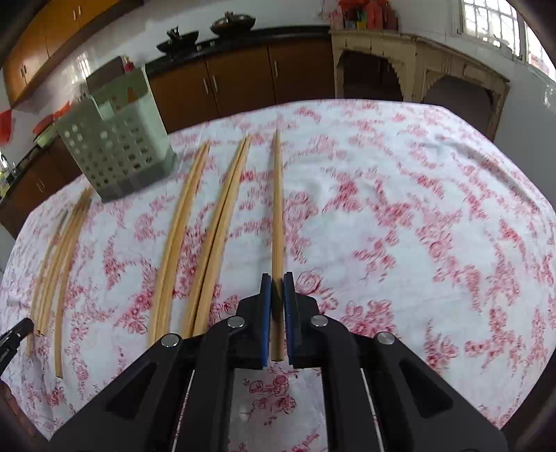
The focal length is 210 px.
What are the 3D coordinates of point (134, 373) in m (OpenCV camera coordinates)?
(-0.047, 0.048, 0.045)

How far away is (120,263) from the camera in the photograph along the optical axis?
16.1 centimetres

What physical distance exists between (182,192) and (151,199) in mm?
44

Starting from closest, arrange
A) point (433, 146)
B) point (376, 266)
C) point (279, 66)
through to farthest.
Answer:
point (376, 266) < point (433, 146) < point (279, 66)

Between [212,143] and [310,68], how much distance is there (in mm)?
1235

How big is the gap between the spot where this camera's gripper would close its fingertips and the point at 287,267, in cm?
1.7

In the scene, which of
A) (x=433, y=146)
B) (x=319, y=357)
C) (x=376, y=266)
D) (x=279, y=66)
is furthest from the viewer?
(x=279, y=66)

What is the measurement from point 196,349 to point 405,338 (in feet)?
0.378

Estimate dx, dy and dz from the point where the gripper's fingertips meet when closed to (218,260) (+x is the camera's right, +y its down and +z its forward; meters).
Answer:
(-0.044, -0.011, 0.020)

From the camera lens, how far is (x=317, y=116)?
303mm

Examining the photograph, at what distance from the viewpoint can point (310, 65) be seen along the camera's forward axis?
107.2 centimetres

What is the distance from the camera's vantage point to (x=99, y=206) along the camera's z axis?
9.01 inches

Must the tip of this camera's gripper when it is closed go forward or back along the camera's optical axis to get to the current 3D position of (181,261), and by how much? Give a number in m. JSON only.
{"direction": "forward", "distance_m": 0.026}

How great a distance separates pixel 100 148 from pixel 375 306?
1.010 feet

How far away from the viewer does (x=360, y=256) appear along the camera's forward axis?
141mm

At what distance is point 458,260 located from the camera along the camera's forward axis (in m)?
0.123

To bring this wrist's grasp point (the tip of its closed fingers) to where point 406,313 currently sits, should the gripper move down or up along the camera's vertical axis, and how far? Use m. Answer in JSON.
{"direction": "down", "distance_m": 0.019}

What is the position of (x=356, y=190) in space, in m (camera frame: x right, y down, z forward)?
(0.071, -0.032, 0.184)

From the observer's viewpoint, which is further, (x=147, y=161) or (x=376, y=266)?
(x=147, y=161)

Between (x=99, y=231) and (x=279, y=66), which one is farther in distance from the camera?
(x=279, y=66)

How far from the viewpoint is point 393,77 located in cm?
108.1

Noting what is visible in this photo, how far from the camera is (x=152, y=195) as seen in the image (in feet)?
0.720

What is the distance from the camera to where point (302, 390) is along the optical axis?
0.301 feet

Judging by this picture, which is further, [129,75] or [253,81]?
[253,81]

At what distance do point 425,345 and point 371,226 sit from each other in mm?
98

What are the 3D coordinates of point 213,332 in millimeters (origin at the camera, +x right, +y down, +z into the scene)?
(-24, 40, 71)

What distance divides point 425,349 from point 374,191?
0.462ft
